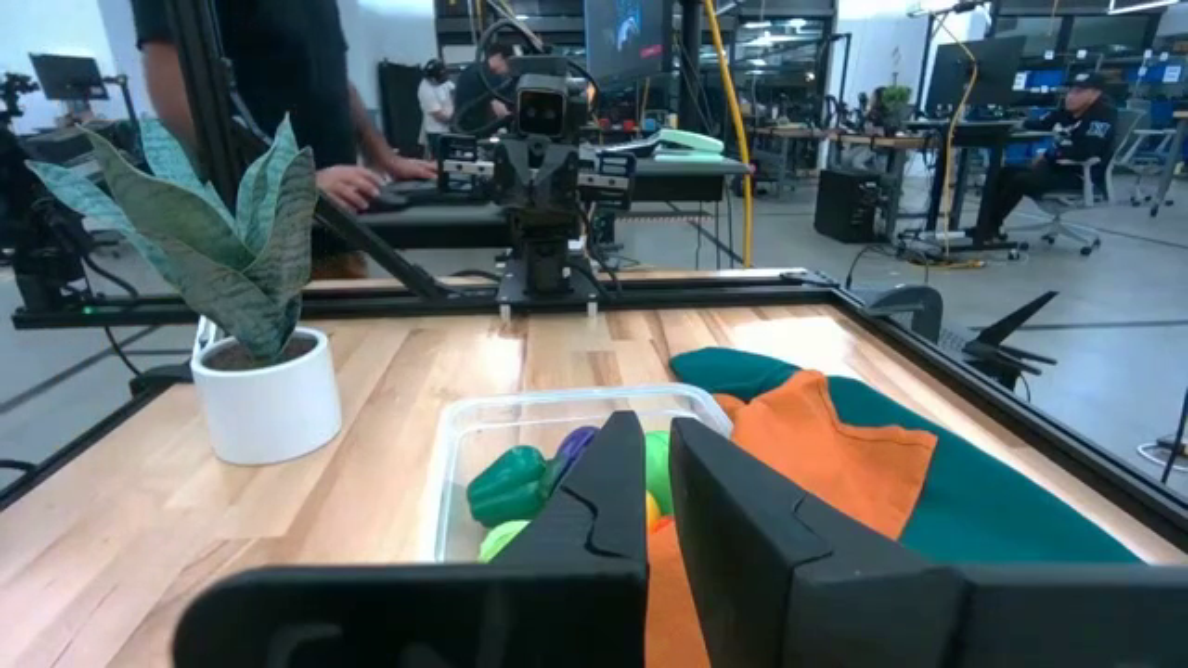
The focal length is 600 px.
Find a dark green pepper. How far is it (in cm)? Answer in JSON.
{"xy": [505, 498], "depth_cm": 34.6}
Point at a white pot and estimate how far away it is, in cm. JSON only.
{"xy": [273, 411], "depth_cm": 43.3}
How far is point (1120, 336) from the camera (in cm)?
312.2
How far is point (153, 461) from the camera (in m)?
0.449
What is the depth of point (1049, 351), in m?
2.964
